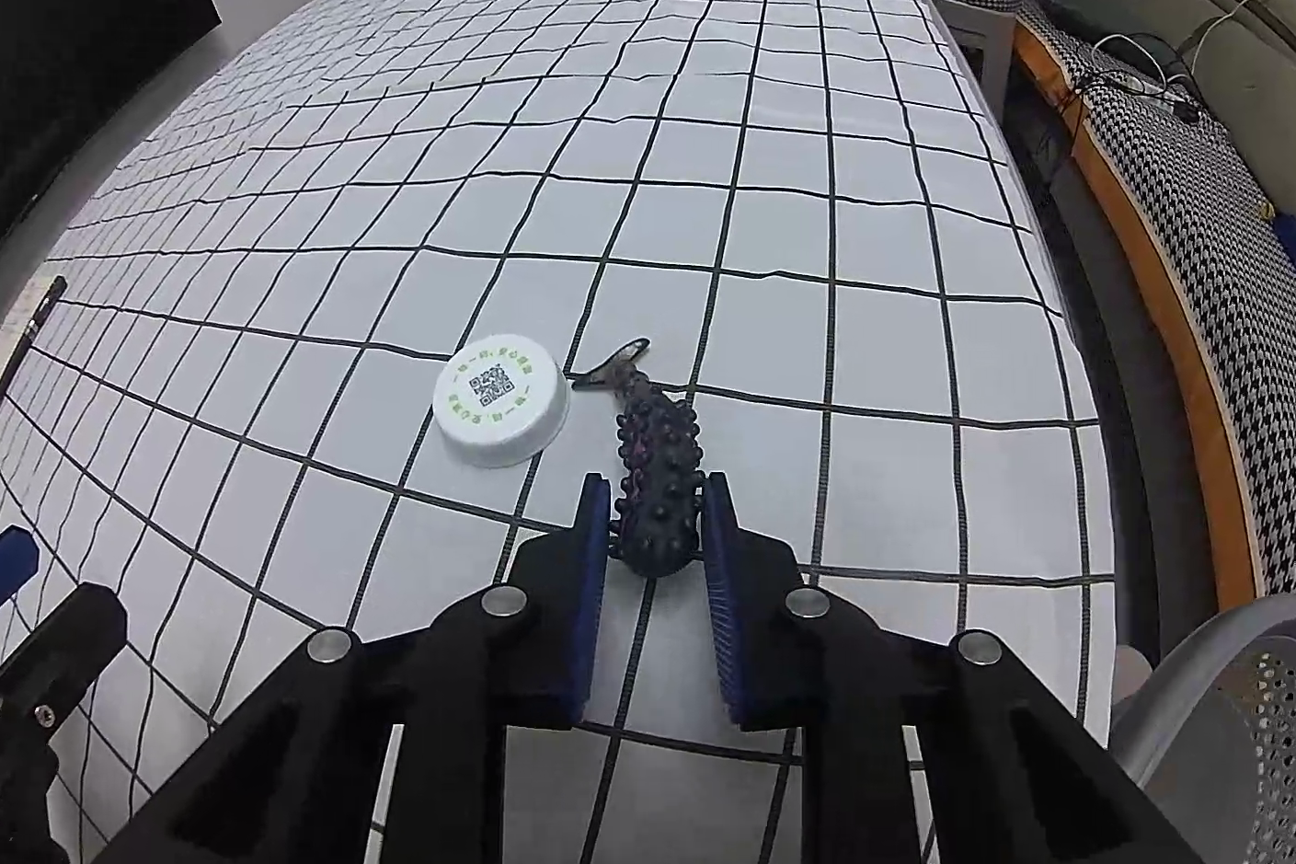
width across the white round lid @ (500, 402): 38 millimetres
closer to camera (the white grid tablecloth @ (742, 179) vs the dark bumpy stalk-like scrap @ (655, 474)): the dark bumpy stalk-like scrap
lens-to-white round lid @ (500, 402) distance: 152 millimetres
point-to-point distance the white grid tablecloth @ (742, 179)–the white round lid @ (500, 402): 130 millimetres
